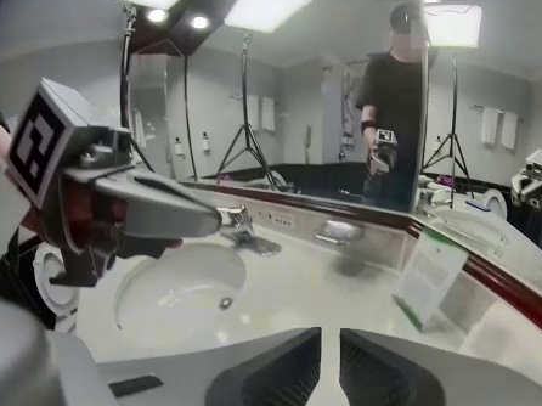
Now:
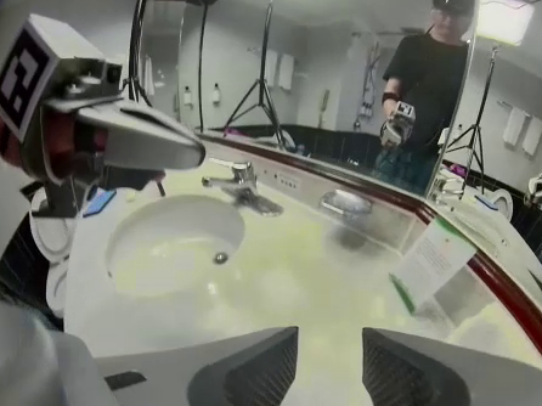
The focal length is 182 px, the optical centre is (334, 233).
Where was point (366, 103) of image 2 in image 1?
[347, 133]
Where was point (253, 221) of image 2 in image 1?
[253, 263]
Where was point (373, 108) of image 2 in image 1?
[355, 137]
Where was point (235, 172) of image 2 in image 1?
[231, 216]
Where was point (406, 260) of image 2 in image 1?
[405, 278]
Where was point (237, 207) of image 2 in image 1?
[237, 250]
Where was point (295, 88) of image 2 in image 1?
[279, 128]
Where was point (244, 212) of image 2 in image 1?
[244, 254]
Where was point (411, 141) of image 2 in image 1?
[397, 165]
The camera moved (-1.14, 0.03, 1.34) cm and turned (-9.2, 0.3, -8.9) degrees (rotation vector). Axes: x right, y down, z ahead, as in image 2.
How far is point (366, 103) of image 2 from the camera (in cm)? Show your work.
In image 1: (347, 133)
Lens distortion: too large to triangulate
Estimated depth ~ 204.4 cm
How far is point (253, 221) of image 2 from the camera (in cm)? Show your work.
In image 1: (253, 263)
Lens distortion: small
With the camera's turn undone = (253, 263) rotated by (9.2, -0.3, 8.9) degrees = (251, 221)
Disparity in x = 251 - 253 = -2 px, too small to triangulate
Estimated depth ~ 42.8 cm
